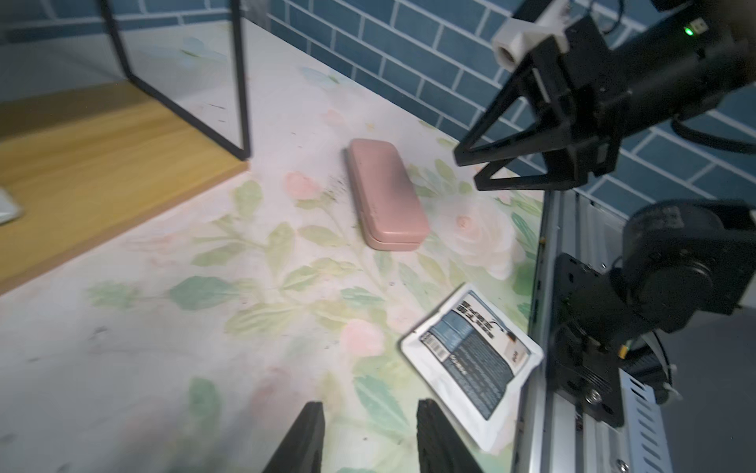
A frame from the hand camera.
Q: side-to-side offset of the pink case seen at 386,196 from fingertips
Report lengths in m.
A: 0.018 m right.
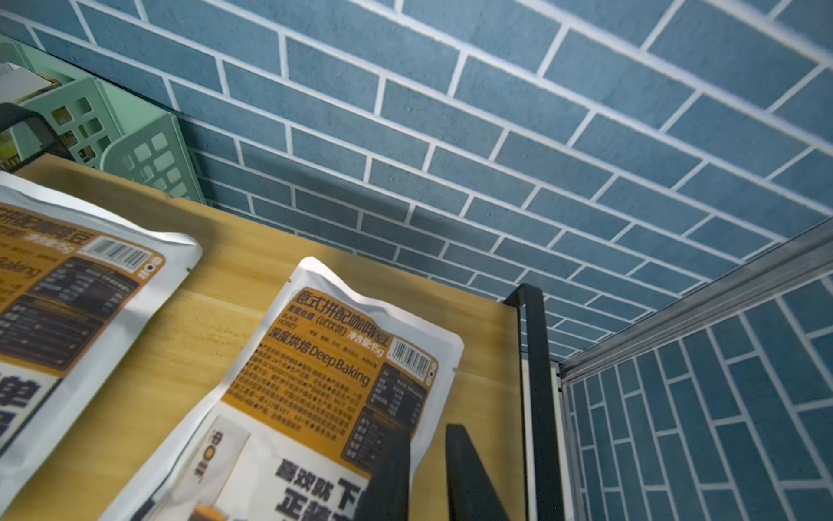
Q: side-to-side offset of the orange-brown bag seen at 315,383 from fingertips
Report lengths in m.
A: 0.044 m left.
